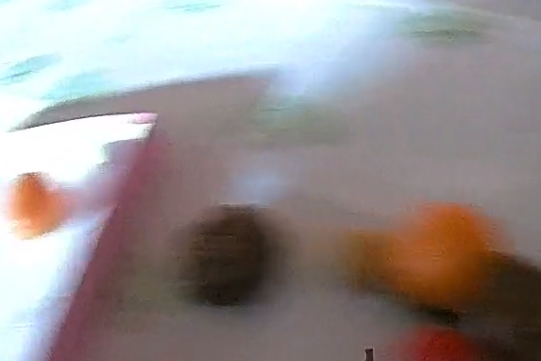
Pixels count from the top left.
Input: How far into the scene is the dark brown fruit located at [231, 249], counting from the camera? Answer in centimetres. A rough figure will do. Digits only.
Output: 23
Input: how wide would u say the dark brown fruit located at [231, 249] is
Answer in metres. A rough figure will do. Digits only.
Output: 0.04
